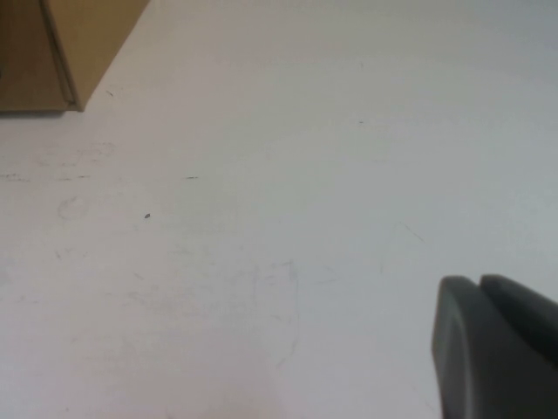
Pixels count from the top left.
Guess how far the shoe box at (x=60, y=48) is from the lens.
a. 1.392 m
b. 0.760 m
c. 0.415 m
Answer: c. 0.415 m
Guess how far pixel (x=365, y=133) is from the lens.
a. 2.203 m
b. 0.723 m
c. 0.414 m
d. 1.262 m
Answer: c. 0.414 m
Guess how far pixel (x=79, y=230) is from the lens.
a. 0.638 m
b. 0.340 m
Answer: b. 0.340 m
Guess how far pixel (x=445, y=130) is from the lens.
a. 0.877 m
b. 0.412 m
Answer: b. 0.412 m
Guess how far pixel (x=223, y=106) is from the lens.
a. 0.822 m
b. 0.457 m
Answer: b. 0.457 m
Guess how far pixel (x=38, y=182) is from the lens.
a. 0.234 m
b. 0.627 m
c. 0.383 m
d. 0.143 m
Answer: c. 0.383 m
